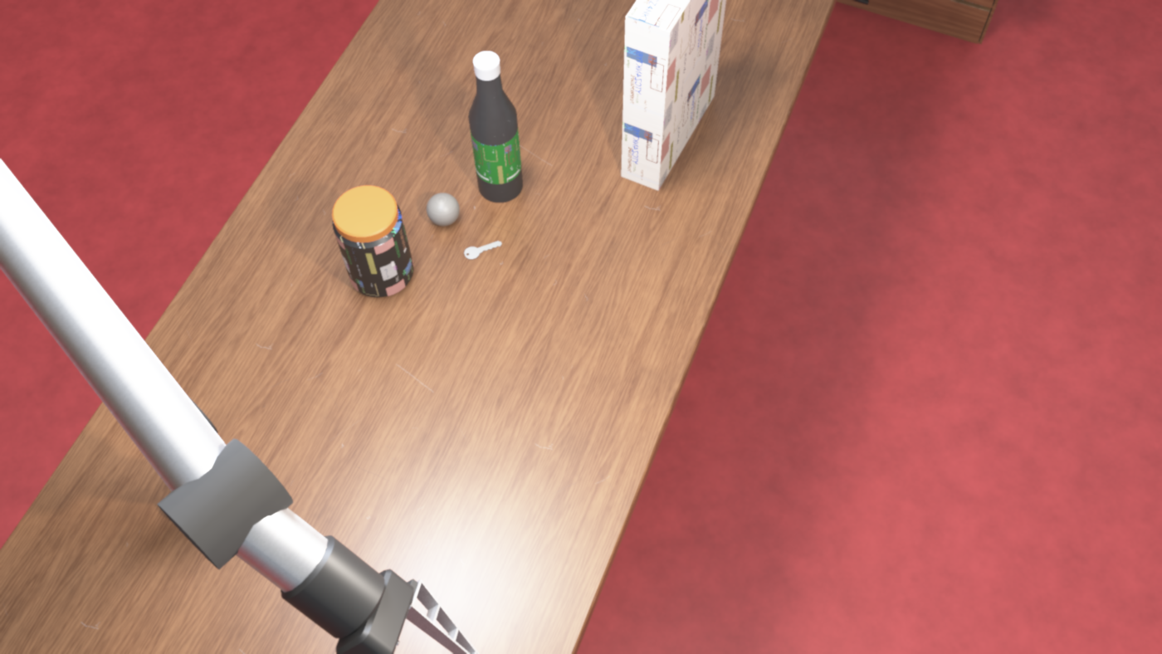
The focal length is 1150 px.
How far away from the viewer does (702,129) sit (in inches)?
62.23

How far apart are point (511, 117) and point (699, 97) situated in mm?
280

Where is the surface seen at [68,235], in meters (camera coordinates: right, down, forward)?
(-1.115, -0.200, 2.499)

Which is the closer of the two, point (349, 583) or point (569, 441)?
point (349, 583)

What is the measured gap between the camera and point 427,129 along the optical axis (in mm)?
1587

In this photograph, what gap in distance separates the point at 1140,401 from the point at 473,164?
1473 mm

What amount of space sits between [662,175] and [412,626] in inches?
26.00

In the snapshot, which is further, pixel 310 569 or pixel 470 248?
pixel 470 248

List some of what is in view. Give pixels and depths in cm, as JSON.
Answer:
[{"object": "key", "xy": [476, 251], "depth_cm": 147.5}, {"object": "box", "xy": [666, 81], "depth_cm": 135.3}]

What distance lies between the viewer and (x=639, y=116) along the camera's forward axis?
56.03 inches

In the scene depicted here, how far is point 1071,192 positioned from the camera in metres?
2.527

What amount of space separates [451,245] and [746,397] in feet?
3.152

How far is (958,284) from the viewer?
7.887 feet

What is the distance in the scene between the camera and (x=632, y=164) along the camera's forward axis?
1507mm

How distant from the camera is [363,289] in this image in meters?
1.426

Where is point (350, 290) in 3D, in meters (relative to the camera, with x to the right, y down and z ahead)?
(-0.291, -0.046, 1.449)

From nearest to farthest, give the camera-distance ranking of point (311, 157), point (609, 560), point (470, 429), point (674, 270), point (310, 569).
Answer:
point (310, 569)
point (609, 560)
point (470, 429)
point (674, 270)
point (311, 157)

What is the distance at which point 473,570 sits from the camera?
1255mm
